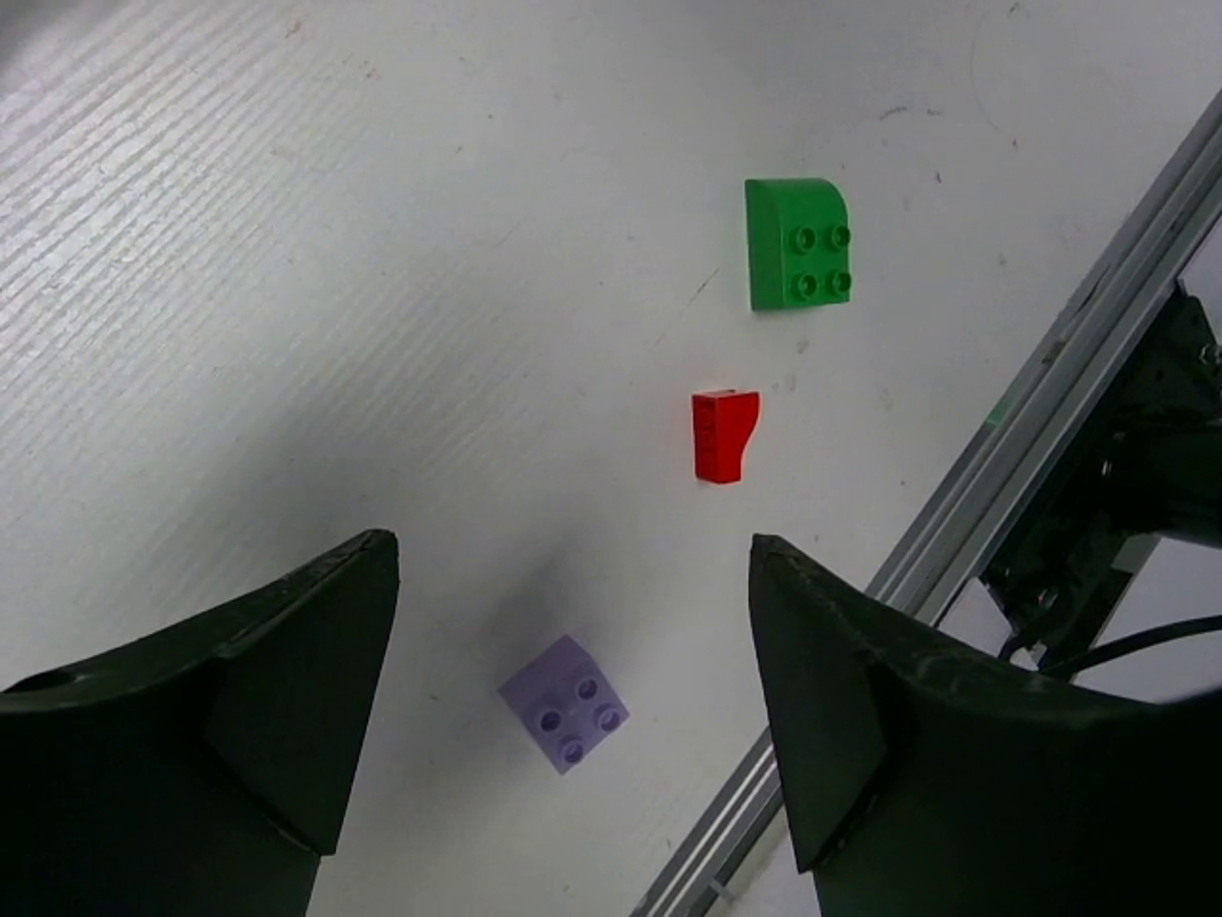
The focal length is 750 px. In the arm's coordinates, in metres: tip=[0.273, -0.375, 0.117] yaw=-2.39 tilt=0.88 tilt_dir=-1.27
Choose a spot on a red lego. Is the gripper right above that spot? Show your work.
Red lego: at (722, 415)
Going straight down, the gripper lands at: (433, 485)
Gap right in the image ≈ 0.100 m
Gap up in the image ≈ 0.021 m
Image right, in the arm's axes = (cos(yaw), sin(yaw)) = (cos(-2.39), sin(-2.39)) = (-0.731, -0.683)
Image up, in the arm's axes = (-sin(yaw), cos(yaw)) = (0.683, -0.731)
Move = gap right * image right + gap up * image up = 0.100 * (-0.731, -0.683) + 0.021 * (0.683, -0.731) = (-0.059, -0.084) m
Target = tip + move = (0.273, -0.375) + (-0.059, -0.084) = (0.214, -0.459) m
Length of the move = sqrt((-0.059)^2 + (-0.084)^2) = 0.103 m
Lined up (within 0.02 m)? 0.103 >= 0.02, so no
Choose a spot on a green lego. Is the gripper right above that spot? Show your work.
Green lego: at (799, 237)
Going straight down, the gripper lands at: (433, 485)
Gap right in the image ≈ 0.124 m
Gap up in the image ≈ 0.083 m
Image right, in the arm's axes = (cos(yaw), sin(yaw)) = (cos(-2.39), sin(-2.39)) = (-0.731, -0.683)
Image up, in the arm's axes = (-sin(yaw), cos(yaw)) = (0.683, -0.731)
Move = gap right * image right + gap up * image up = 0.124 * (-0.731, -0.683) + 0.083 * (0.683, -0.731) = (-0.034, -0.145) m
Target = tip + move = (0.273, -0.375) + (-0.034, -0.145) = (0.239, -0.520) m
Length of the move = sqrt((-0.034)^2 + (-0.145)^2) = 0.149 m
Lined up (within 0.02 m)? 0.149 >= 0.02, so no
